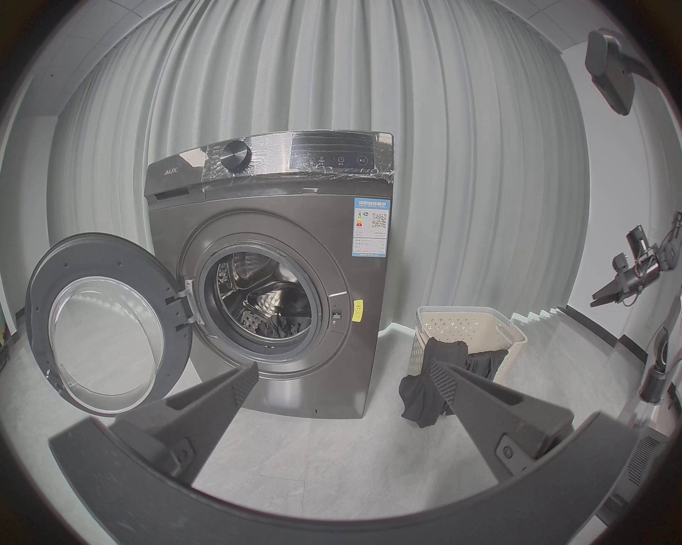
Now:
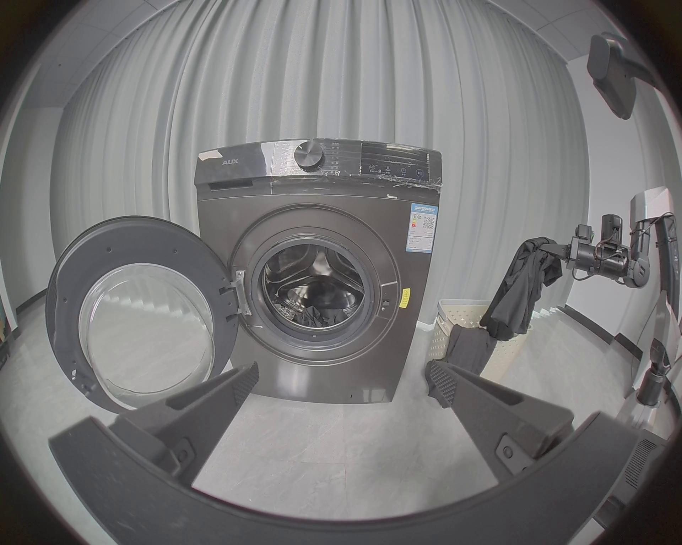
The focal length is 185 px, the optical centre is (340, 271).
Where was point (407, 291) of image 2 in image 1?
[359, 302]
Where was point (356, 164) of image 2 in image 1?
[286, 159]
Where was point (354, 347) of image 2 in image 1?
[309, 361]
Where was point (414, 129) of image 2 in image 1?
[391, 122]
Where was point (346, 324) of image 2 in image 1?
[303, 336]
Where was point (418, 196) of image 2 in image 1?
[363, 189]
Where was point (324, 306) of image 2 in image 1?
[295, 313]
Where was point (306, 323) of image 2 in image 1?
[269, 332]
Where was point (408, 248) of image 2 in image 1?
[355, 252]
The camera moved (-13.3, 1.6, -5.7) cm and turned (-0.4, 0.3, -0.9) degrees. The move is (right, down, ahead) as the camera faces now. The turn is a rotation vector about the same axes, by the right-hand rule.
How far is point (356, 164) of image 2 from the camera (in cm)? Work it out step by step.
Match in image 1: (286, 159)
Lens distortion: too large to triangulate
Depth ≈ 35.8 cm
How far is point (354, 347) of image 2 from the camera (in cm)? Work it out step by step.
Match in image 1: (309, 361)
Lens distortion: too large to triangulate
Depth ≈ 52.9 cm
